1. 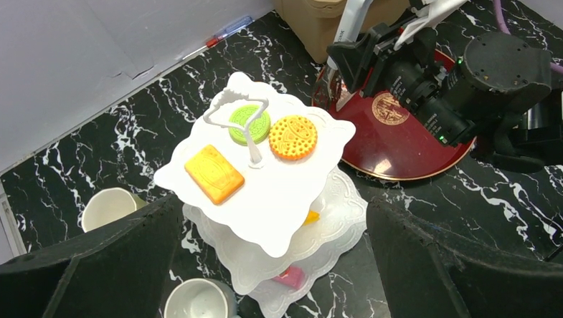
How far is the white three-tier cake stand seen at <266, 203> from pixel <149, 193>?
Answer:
37.1 cm
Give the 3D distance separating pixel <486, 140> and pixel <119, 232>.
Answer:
34.9 cm
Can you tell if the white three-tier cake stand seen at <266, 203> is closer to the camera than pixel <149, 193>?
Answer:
yes
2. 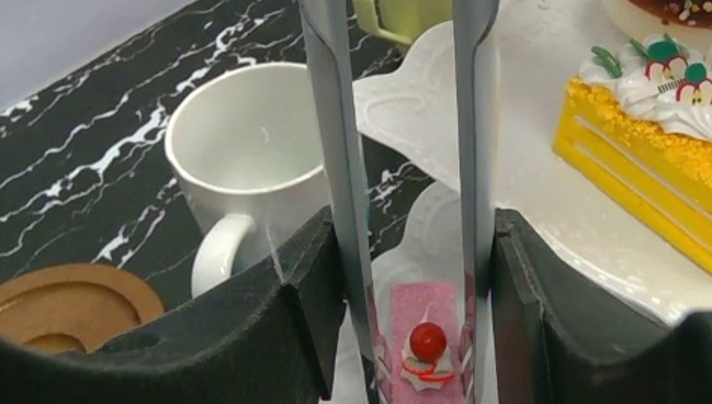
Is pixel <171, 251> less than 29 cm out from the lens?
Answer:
no
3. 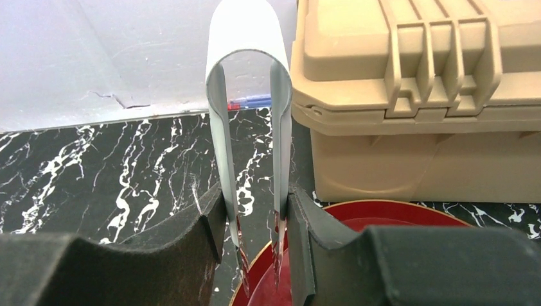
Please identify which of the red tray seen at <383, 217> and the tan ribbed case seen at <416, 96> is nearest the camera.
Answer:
the tan ribbed case
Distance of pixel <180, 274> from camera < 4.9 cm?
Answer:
no
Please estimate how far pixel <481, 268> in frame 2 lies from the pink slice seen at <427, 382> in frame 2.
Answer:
3.1 cm
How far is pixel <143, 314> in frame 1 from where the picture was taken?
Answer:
10.7 cm
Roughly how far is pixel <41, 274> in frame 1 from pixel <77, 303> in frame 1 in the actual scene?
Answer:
1.5 cm
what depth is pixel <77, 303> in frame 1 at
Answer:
7.2 cm
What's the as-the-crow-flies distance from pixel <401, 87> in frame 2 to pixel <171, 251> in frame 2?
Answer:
20.2 cm
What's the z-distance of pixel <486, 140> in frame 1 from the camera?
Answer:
32.1 cm
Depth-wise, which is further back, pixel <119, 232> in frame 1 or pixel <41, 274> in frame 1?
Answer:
pixel <119, 232> in frame 1
